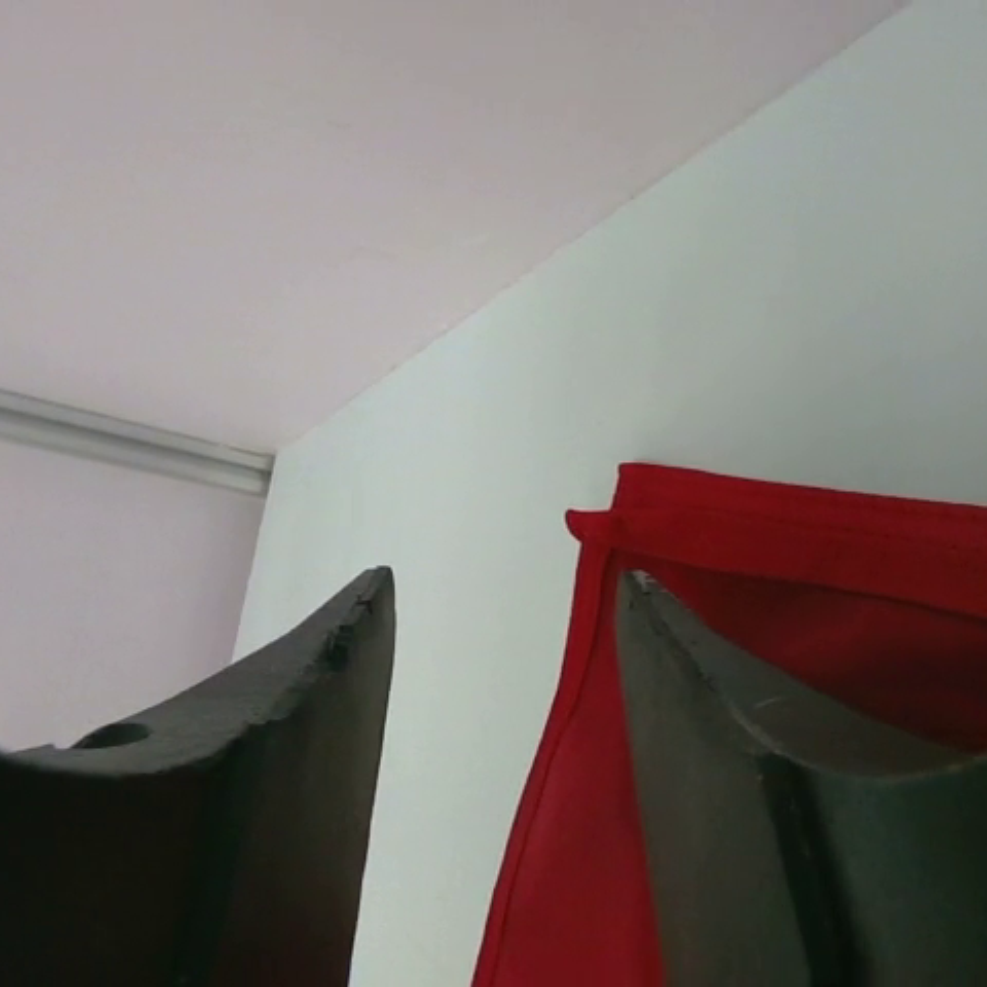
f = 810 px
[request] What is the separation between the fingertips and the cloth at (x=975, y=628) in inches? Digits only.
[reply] 3
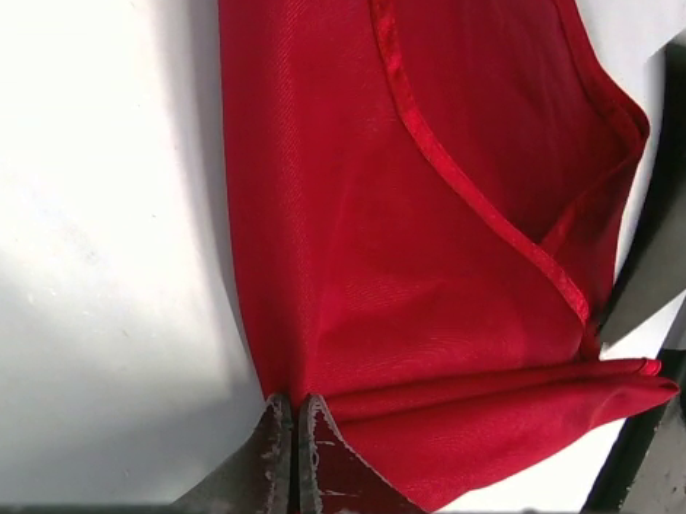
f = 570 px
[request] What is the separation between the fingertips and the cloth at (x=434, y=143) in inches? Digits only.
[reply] 4
